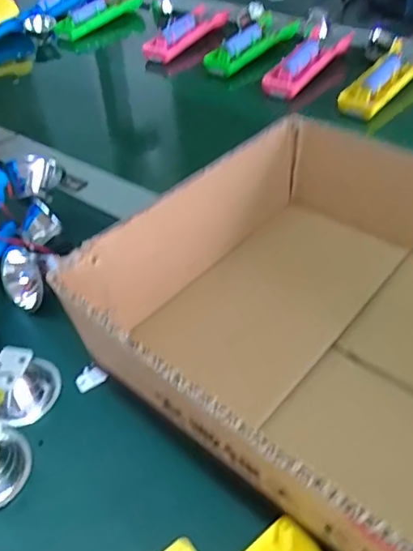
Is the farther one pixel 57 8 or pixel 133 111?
pixel 133 111

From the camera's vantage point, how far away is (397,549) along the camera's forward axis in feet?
0.550

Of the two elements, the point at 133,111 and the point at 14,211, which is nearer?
the point at 14,211

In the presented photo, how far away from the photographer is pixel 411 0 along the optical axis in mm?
671

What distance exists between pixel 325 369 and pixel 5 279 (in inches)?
8.55

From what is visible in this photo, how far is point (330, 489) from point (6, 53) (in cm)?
75.7

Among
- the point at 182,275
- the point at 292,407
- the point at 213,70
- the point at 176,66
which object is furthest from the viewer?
the point at 176,66

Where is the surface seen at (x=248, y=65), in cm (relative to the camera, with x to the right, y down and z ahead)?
(5.0, -25.3, 62.6)

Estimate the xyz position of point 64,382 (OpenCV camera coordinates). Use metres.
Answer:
(-0.086, 0.065, 0.317)

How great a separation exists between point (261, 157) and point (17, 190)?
0.576ft

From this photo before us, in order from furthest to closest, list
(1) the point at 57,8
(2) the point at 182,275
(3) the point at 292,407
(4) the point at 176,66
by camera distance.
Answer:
(1) the point at 57,8
(4) the point at 176,66
(2) the point at 182,275
(3) the point at 292,407

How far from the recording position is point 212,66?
1.993 feet

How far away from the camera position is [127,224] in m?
0.282

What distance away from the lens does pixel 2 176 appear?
343 mm

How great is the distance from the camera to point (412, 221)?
0.361 meters

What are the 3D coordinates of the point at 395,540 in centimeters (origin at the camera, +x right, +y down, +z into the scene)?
(6.0, 8.5, 16.8)

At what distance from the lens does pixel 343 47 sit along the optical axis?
1.994 ft

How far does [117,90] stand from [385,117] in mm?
568

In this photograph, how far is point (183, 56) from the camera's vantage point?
0.676 metres

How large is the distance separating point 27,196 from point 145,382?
0.200m

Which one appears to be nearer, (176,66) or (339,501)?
(339,501)

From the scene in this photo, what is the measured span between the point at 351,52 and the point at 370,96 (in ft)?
0.406

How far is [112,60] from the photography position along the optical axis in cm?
84.7
